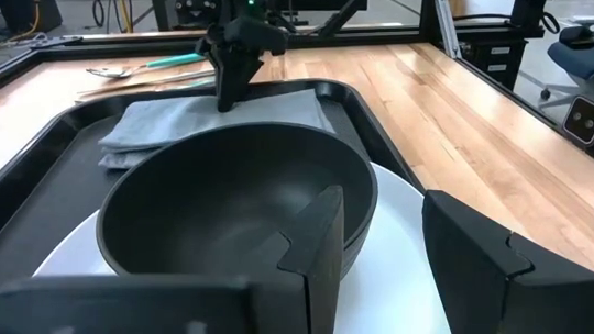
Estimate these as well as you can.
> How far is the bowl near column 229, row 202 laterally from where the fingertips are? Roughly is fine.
left by 11 centimetres
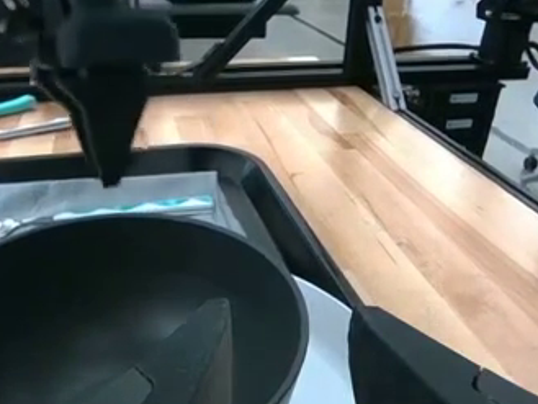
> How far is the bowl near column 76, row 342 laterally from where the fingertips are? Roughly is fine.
left by 9 centimetres
